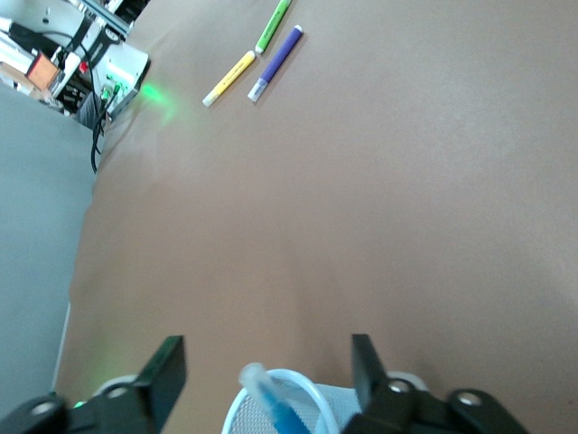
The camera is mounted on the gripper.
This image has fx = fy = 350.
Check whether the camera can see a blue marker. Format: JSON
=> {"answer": true}
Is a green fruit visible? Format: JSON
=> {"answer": false}
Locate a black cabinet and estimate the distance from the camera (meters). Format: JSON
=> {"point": null, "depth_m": null}
